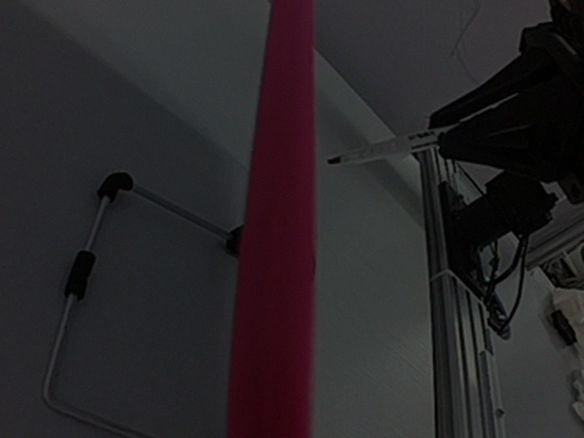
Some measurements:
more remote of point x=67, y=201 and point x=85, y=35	point x=85, y=35
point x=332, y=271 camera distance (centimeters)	48.0
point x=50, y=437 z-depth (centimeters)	22.5
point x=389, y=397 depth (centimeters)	44.2
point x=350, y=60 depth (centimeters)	79.8
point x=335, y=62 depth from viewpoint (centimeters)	80.1
